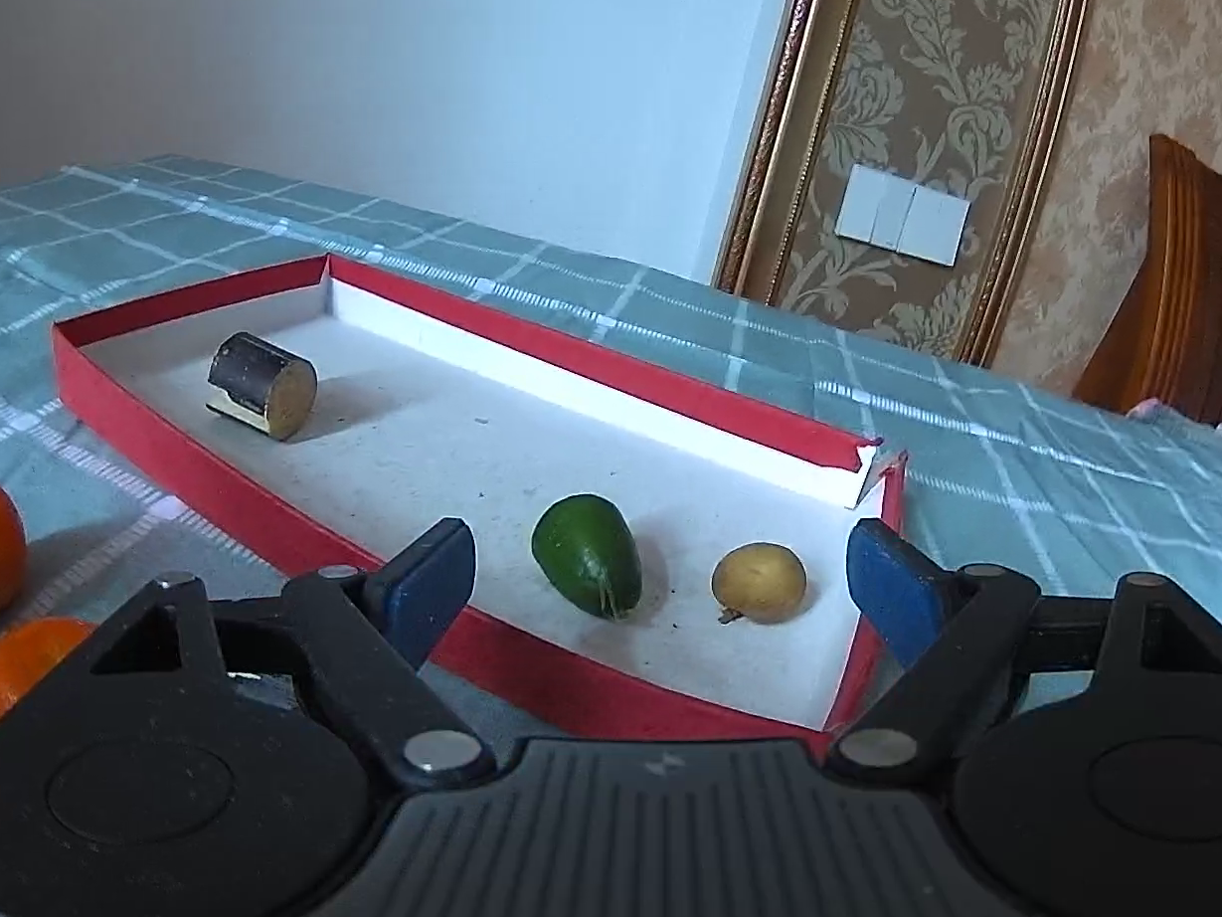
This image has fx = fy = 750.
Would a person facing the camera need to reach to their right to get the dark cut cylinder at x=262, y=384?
Yes.
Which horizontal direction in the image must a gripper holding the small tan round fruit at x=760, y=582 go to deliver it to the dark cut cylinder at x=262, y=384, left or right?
Left.
